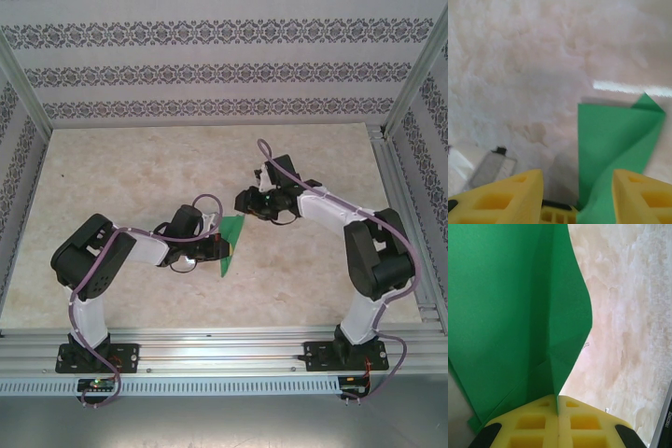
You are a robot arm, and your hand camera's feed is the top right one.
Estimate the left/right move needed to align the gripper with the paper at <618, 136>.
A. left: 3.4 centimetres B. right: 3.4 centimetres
B.
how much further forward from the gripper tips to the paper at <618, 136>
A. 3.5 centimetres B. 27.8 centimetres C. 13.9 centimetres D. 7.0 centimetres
D.
